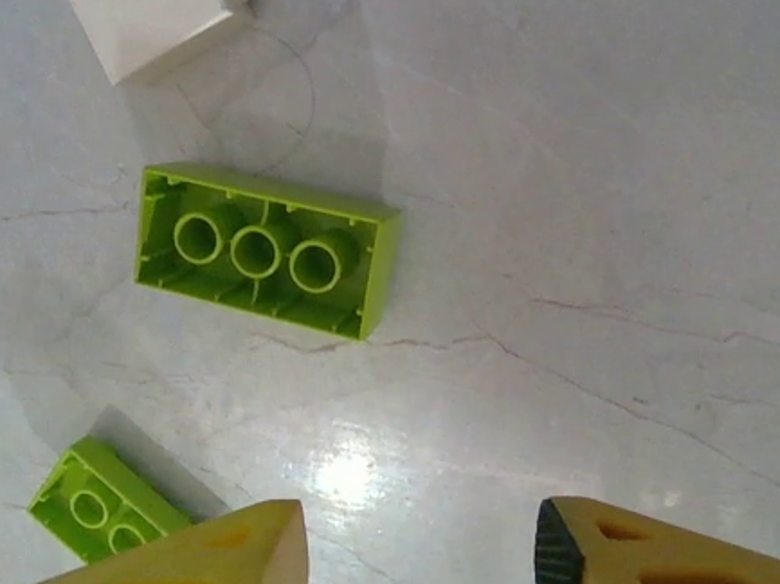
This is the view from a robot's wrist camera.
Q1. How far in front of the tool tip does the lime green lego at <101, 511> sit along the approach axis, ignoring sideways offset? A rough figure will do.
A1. Roughly 4 in

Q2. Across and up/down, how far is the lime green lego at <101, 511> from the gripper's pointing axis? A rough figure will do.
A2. 4 in left, 4 in down

